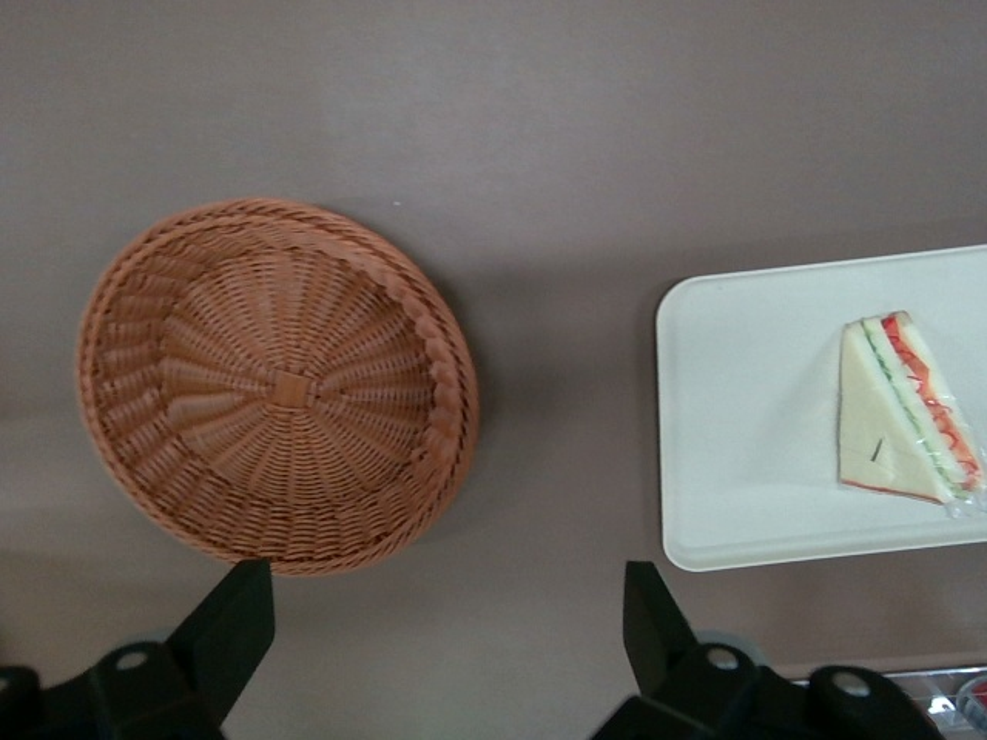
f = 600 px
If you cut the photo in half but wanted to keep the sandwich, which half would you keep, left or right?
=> right
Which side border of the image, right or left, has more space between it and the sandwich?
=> left
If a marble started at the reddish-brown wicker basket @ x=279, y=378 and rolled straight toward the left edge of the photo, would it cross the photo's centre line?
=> no
